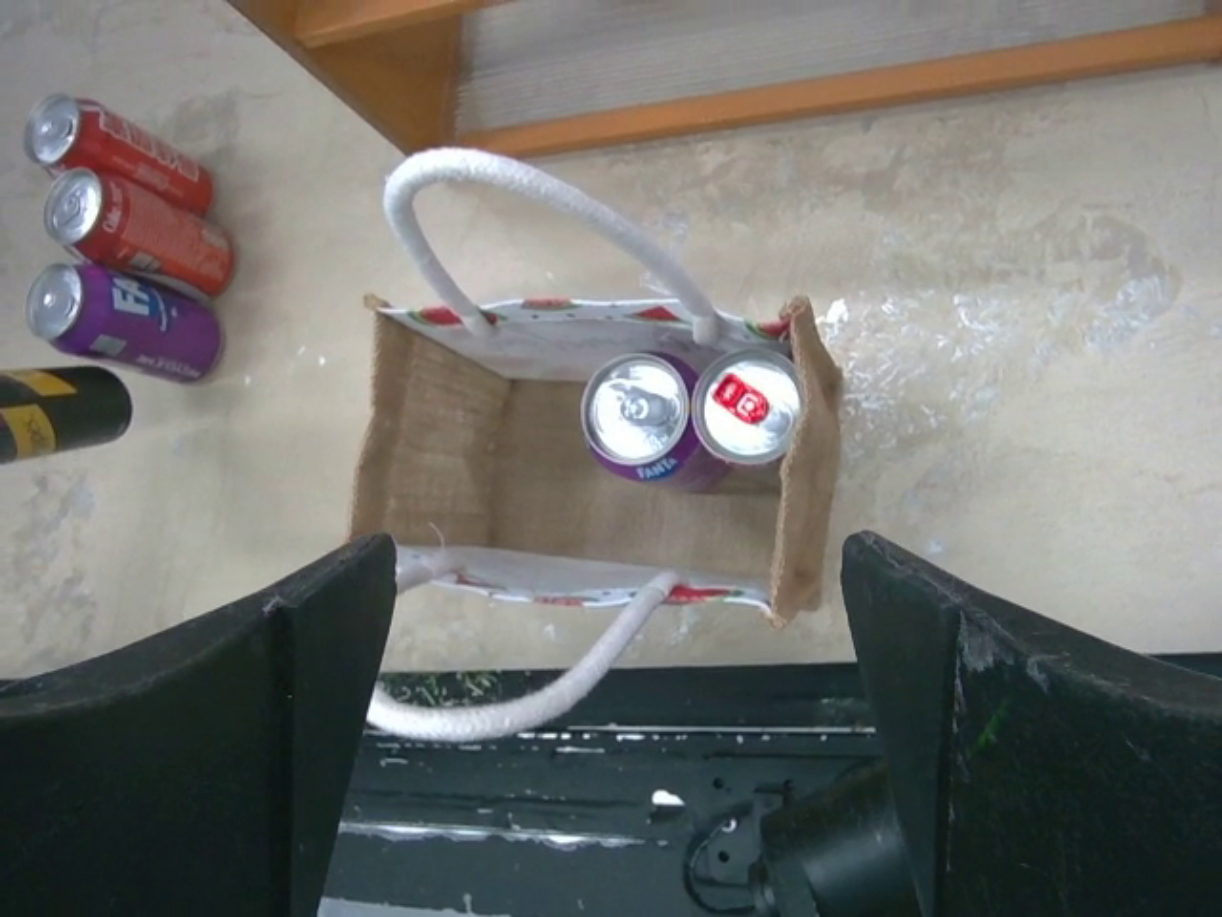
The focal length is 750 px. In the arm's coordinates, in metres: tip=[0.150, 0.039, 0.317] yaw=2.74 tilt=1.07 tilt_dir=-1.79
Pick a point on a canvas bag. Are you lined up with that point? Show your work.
Canvas bag: pixel (485, 486)
Where the gripper would land if it went straight down: (791, 567)
Offset right in the picture ≈ -0.181 m
Offset up in the picture ≈ 0.052 m
Picture right, in the arm's axes = (cos(yaw), sin(yaw)) = (cos(2.74), sin(2.74)) = (-0.920, 0.391)
Picture up, in the arm's axes = (-sin(yaw), cos(yaw)) = (-0.391, -0.920)
Move = offset right * picture right + offset up * picture up = -0.181 * (-0.920, 0.391) + 0.052 * (-0.391, -0.920) = (0.146, -0.119) m
Target = tip + move = (0.150, 0.039) + (0.146, -0.119) = (0.296, -0.080) m
Distance to move = sqrt(0.146^2 + (-0.119)^2) = 0.188 m
Lined up (within 0.02 m)? 0.188 >= 0.02, so no
